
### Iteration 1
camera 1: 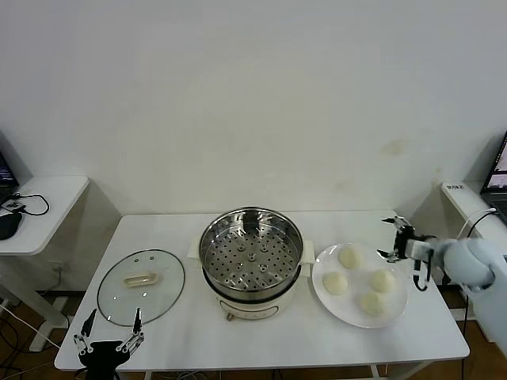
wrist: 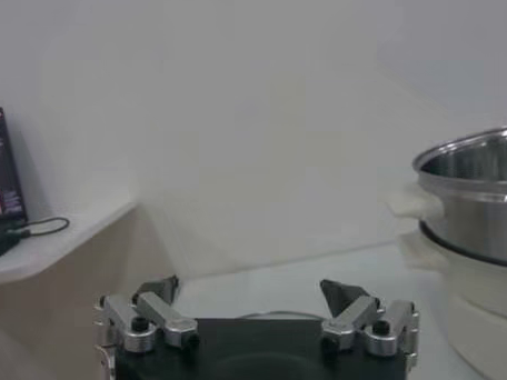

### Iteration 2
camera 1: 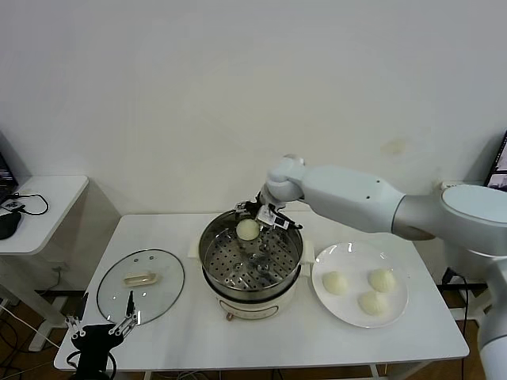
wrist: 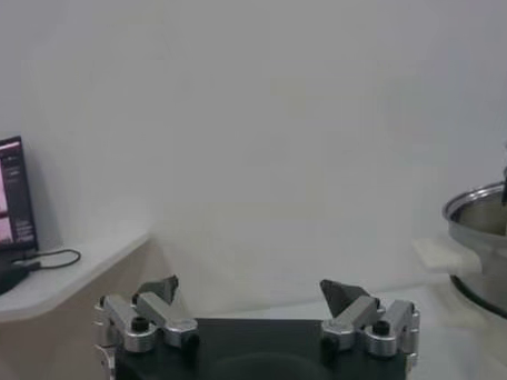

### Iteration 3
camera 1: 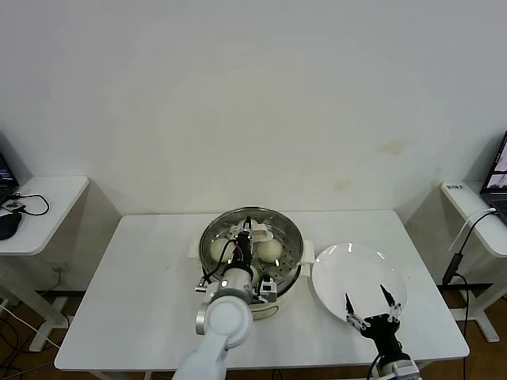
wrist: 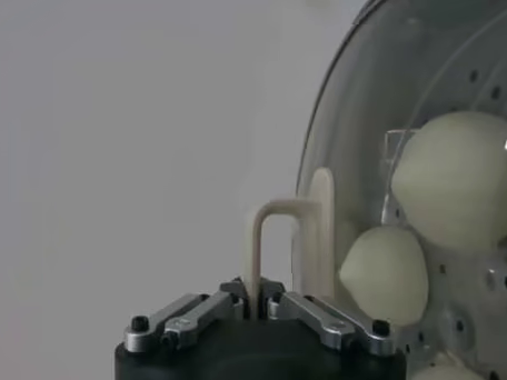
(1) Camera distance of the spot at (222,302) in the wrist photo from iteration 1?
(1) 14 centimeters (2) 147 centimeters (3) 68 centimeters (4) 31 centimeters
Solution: (3) 68 centimeters
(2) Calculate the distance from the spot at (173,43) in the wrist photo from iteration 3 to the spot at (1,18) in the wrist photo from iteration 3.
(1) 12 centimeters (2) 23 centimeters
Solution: (2) 23 centimeters
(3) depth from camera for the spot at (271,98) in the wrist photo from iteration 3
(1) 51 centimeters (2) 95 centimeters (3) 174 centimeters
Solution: (1) 51 centimeters
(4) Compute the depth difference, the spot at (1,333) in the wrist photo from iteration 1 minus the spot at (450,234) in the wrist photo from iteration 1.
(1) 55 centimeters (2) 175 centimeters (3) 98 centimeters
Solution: (1) 55 centimeters
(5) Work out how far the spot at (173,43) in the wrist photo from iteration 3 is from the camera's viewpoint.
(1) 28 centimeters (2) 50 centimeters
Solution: (2) 50 centimeters
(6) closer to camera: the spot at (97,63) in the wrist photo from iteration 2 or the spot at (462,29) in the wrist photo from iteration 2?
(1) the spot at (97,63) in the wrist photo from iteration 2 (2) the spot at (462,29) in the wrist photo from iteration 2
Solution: (2) the spot at (462,29) in the wrist photo from iteration 2
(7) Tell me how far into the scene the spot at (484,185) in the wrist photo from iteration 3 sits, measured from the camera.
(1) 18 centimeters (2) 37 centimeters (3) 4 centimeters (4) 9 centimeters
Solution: (1) 18 centimeters
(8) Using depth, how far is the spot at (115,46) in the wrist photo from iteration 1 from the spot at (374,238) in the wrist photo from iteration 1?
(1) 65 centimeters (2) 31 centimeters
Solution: (1) 65 centimeters
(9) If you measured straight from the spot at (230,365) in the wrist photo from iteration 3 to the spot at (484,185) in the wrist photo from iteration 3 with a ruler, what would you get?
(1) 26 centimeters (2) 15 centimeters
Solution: (2) 15 centimeters
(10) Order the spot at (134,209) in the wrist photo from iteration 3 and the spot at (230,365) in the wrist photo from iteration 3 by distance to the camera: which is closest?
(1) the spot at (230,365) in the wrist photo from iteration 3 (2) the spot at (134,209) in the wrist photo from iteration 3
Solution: (1) the spot at (230,365) in the wrist photo from iteration 3
